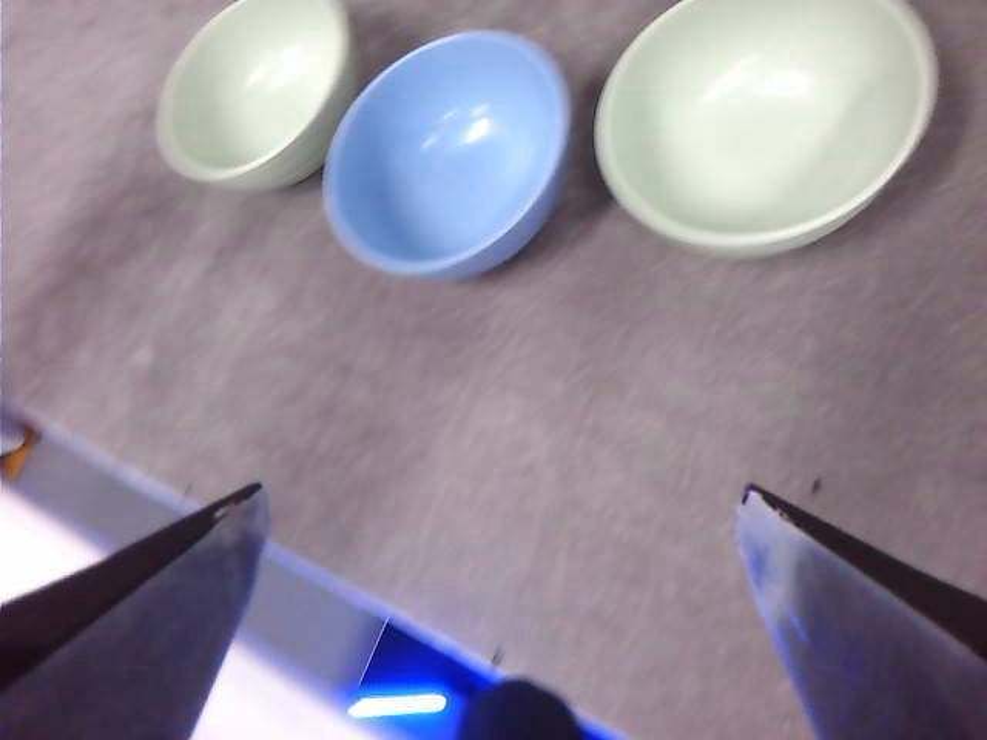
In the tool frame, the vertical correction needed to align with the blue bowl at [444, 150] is 4 centimeters up.
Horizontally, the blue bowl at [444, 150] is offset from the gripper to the left.
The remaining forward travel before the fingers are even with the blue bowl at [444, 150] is 32 centimeters.
